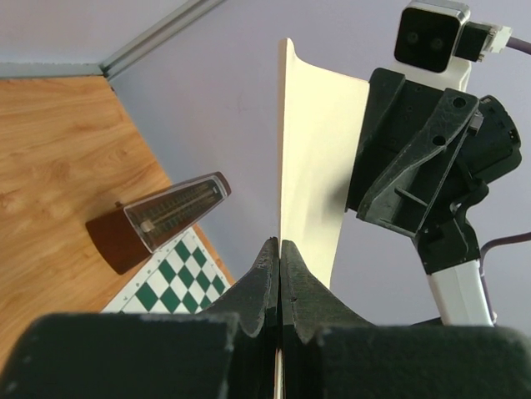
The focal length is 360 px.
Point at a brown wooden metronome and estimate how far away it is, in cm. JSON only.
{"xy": [135, 229], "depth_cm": 51.1}
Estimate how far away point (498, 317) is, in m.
0.831
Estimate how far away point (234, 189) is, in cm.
83.8
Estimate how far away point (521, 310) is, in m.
0.817
